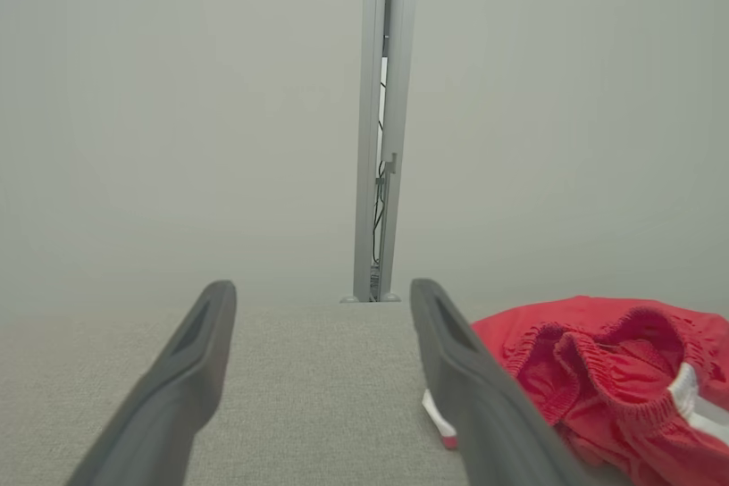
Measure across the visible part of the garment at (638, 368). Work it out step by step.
Physical size ~ 10.2 cm
Endpoints: (601, 465), (664, 303)
Size in pixels = sqrt((664 - 601)**2 + (465 - 303)**2) = 174 px
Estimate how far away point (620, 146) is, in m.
0.73
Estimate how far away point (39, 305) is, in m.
0.79
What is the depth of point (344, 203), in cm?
74.3
